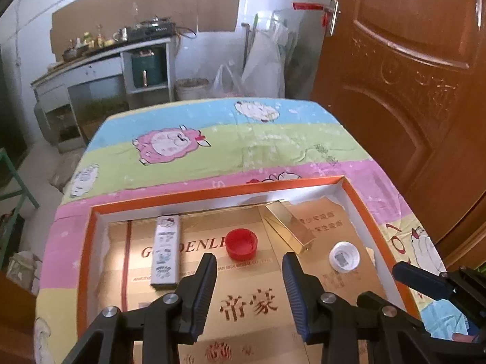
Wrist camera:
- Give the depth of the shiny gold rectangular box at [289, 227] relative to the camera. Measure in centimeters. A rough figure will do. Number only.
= 20
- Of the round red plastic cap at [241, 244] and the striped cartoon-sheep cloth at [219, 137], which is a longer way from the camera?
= striped cartoon-sheep cloth
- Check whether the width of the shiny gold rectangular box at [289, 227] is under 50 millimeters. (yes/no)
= yes
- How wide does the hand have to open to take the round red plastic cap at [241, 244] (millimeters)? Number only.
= 31
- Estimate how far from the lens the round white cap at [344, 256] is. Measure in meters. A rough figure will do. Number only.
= 0.19
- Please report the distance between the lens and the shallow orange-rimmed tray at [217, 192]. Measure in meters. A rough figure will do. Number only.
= 0.21
